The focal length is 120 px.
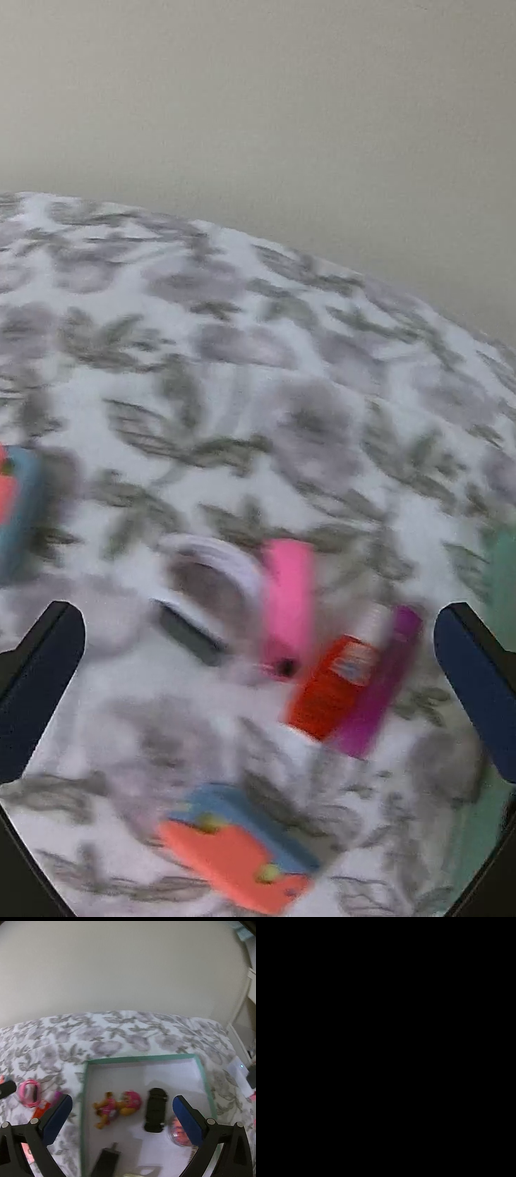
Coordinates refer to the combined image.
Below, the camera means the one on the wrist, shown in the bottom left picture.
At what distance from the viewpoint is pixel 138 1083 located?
22.3cm

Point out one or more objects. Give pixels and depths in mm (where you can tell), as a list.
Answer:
- black stick (107, 1160): 106 mm
- black toy car (156, 1113): 162 mm
- green-rimmed white box (203, 1075): 206 mm
- white adapter (238, 1072)

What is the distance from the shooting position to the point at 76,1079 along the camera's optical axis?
0.23 meters

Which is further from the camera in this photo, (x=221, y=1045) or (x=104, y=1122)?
(x=221, y=1045)

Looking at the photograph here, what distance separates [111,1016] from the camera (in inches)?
14.16

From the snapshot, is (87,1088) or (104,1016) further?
(104,1016)

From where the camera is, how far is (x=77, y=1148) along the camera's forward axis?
14.0 centimetres

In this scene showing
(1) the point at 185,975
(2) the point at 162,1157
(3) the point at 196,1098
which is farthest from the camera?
(1) the point at 185,975

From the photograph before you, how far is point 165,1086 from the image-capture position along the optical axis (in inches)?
8.56

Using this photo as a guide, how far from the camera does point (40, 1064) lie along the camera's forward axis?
0.817ft

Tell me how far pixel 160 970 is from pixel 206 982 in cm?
16.5

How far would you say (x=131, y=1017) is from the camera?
35.4cm

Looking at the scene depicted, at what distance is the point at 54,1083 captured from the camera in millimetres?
219

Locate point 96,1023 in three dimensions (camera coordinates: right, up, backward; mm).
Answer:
(-89, 73, -337)

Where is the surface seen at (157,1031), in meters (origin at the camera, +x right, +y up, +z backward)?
(0.080, 0.050, -0.319)

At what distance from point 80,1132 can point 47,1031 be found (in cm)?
32.2

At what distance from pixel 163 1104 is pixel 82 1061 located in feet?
0.62

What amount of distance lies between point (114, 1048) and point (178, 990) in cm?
27.5
